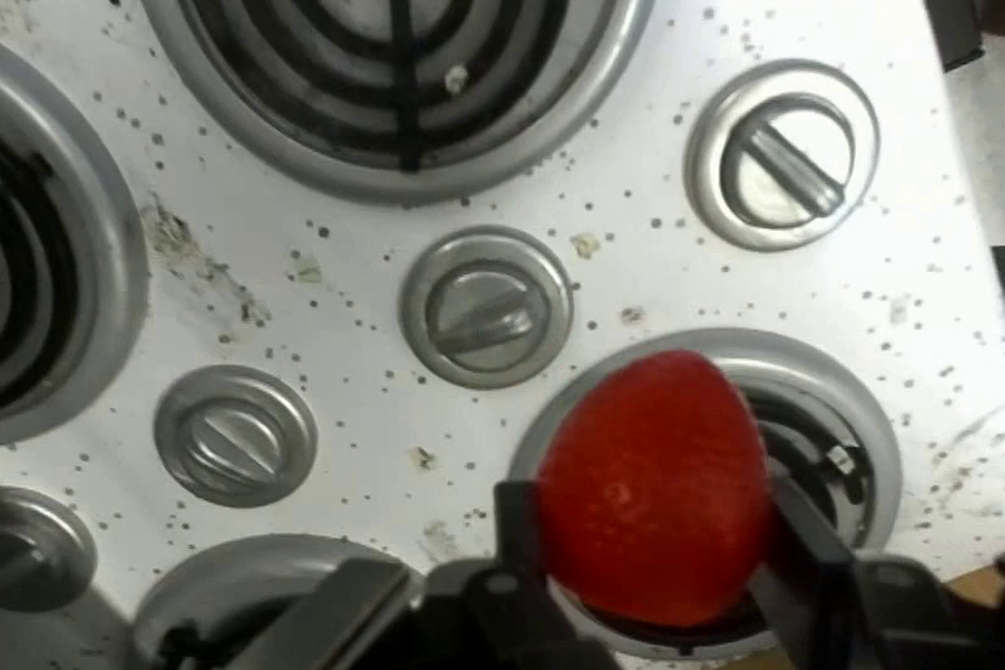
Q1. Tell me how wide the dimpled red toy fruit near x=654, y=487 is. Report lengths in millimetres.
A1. 39 millimetres

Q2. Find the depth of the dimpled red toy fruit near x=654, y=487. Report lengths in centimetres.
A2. 14.6 centimetres

